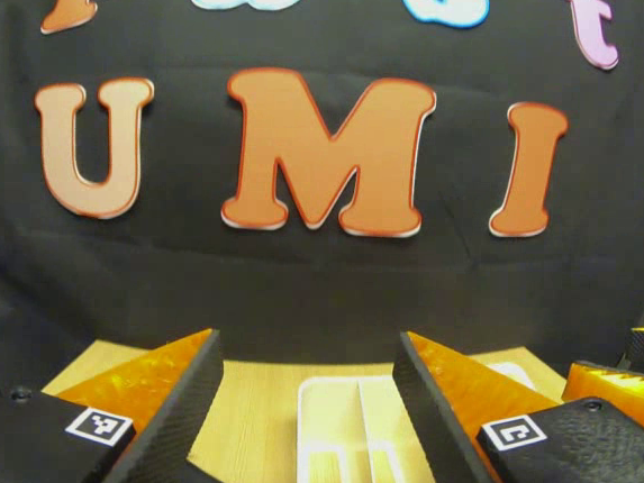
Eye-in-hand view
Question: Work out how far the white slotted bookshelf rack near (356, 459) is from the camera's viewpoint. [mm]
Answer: The estimated depth of the white slotted bookshelf rack near (356, 459) from the camera is 500 millimeters.

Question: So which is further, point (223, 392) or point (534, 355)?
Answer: In this photo, of point (223, 392) and point (534, 355), the more distant one is point (534, 355).

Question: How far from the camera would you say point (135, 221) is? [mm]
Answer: The image puts point (135, 221) at a depth of 655 millimeters.

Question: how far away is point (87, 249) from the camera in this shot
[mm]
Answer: In camera coordinates, point (87, 249) has a depth of 677 millimeters.

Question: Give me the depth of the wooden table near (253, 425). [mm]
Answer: The distance from the camera to the wooden table near (253, 425) is 594 millimeters.

